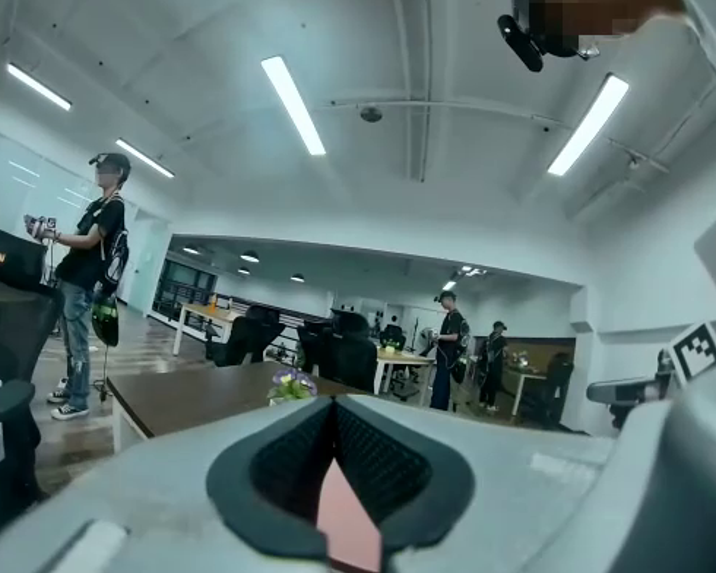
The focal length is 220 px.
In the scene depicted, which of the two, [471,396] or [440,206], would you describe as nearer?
[440,206]

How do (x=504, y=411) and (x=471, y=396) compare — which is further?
(x=471, y=396)

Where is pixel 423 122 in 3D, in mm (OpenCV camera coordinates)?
(765, -1806, 2093)

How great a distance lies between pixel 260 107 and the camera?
228.8cm

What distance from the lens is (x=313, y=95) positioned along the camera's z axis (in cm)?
212.2

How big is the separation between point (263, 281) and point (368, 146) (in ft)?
11.948

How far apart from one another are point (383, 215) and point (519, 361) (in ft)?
12.218

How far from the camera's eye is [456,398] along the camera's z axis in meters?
3.699

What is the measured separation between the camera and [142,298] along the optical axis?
354.9cm

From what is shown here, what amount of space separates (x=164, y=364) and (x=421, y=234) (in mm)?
3705

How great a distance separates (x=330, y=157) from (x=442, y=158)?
5.365 ft

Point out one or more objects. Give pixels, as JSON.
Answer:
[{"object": "desk mat", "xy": [347, 525]}]

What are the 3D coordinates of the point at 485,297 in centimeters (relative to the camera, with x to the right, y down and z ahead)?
(321.6, 27.5, 525.5)

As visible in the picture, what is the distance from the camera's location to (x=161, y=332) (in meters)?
3.037

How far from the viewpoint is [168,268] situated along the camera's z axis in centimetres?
406.2

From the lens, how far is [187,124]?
2485 millimetres

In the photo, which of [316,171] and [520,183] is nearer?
[520,183]

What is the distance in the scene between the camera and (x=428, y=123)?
210.0cm
